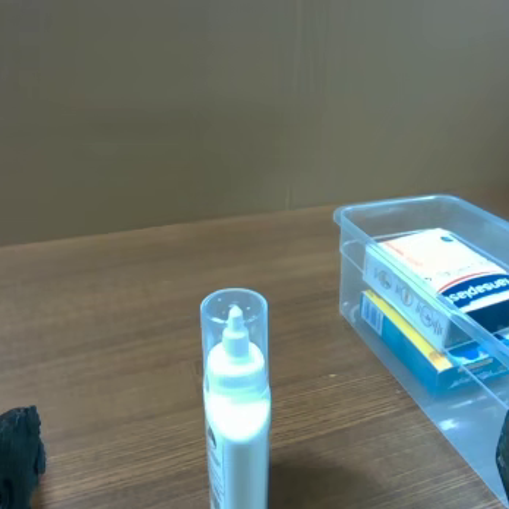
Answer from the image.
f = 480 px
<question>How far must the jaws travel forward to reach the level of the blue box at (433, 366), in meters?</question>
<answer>Roughly 0.180 meters.</answer>
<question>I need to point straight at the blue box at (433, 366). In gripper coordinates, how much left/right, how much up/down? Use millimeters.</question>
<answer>In the gripper frame, pointing the fingers straight at the blue box at (433, 366) calls for a shift of 106 millimeters right and 125 millimeters down.</answer>
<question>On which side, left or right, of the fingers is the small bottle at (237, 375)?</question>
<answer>Left.</answer>
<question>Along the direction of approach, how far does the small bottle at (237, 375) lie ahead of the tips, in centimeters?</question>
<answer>7.8 centimeters along the approach axis.</answer>
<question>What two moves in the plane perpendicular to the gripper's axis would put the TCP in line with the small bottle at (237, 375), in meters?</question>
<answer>It's 0.013 meters left and 0.049 meters down in the gripper's frame.</answer>
